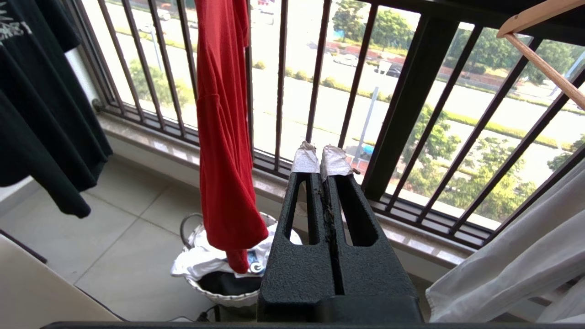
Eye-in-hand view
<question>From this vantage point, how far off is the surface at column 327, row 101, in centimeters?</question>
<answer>Its depth is about 103.6 centimeters.</answer>
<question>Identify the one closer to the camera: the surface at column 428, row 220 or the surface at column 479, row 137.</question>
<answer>Looks like the surface at column 479, row 137.</answer>
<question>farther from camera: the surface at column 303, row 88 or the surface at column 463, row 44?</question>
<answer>The surface at column 303, row 88, by depth.</answer>
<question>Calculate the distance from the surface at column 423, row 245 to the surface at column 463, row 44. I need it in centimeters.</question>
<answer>Straight line: 67.8 centimeters.</answer>
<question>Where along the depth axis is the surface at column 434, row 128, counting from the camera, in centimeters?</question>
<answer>About 84.6 centimeters from the camera.</answer>
